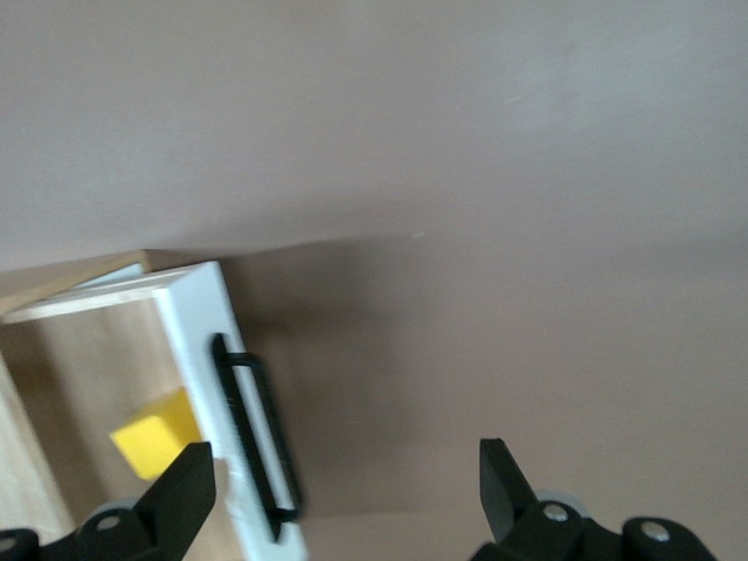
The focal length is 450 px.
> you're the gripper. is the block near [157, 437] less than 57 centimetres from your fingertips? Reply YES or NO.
YES
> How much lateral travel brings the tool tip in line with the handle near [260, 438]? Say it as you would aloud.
left by nine centimetres
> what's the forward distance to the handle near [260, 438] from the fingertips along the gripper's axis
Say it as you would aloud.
twenty-one centimetres
